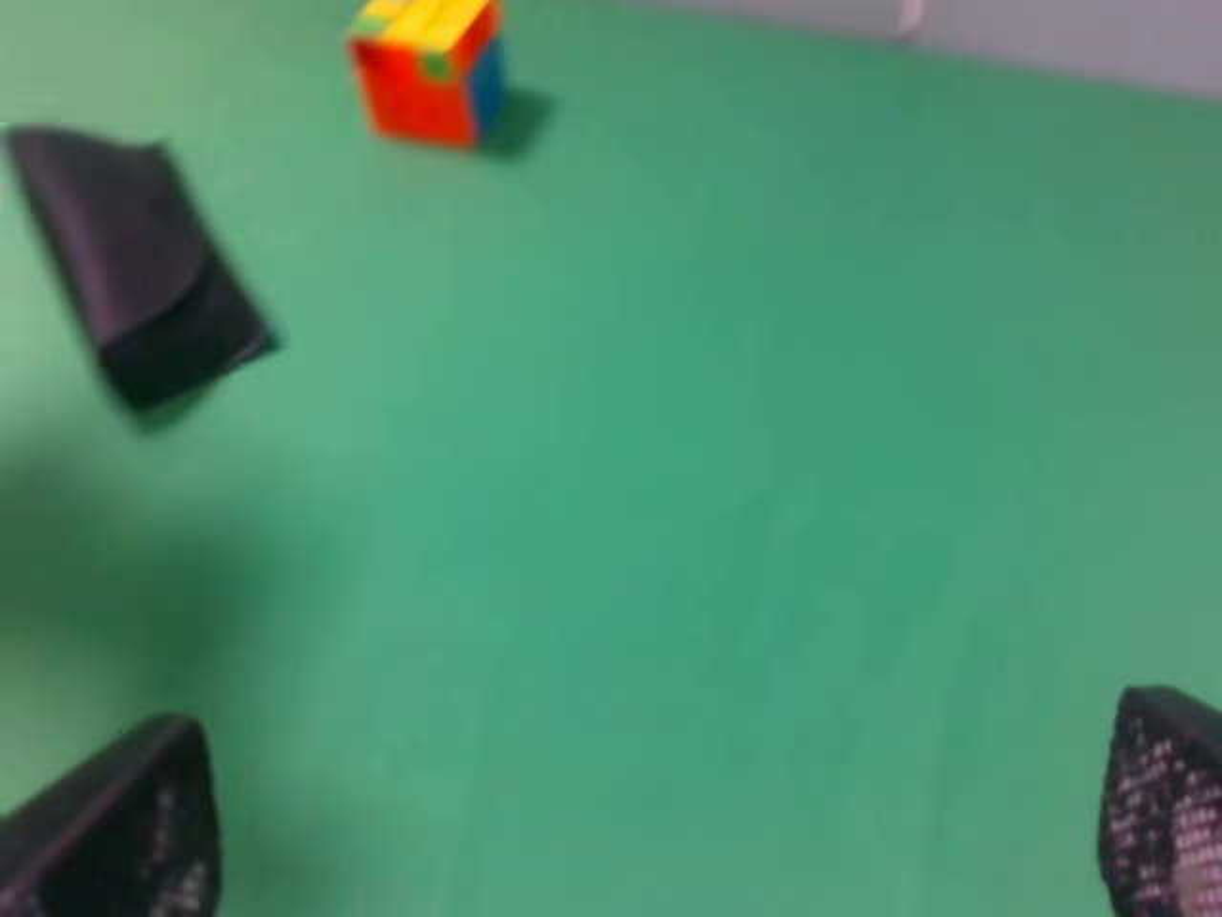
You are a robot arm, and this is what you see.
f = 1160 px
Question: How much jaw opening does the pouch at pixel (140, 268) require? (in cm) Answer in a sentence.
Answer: To fit around the pouch at pixel (140, 268), the fingers should spread 7.3 cm.

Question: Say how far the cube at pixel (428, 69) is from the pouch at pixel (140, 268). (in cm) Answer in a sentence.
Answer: Going straight from the cube at pixel (428, 69) to the pouch at pixel (140, 268) covers 17.0 cm.

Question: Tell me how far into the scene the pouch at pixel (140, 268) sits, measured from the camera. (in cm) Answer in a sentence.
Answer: From the viewpoint of this photo, the pouch at pixel (140, 268) is 50.1 cm away.

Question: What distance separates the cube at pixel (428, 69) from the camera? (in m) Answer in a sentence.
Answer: From the viewpoint of this photo, the cube at pixel (428, 69) is 0.570 m away.

